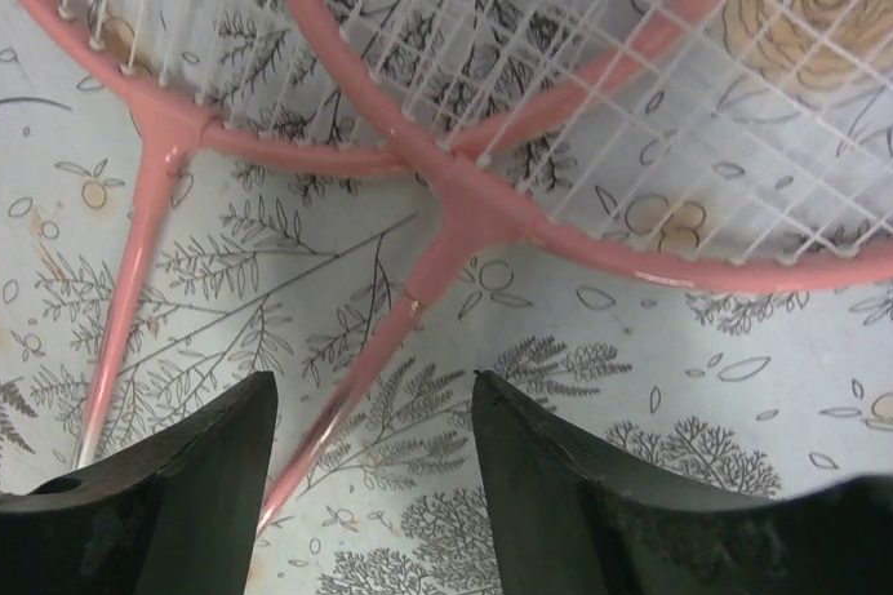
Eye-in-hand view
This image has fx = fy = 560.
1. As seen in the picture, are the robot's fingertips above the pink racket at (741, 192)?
no
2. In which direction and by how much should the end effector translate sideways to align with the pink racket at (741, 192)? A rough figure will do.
8 centimeters right
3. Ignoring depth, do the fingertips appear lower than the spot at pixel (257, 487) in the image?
no
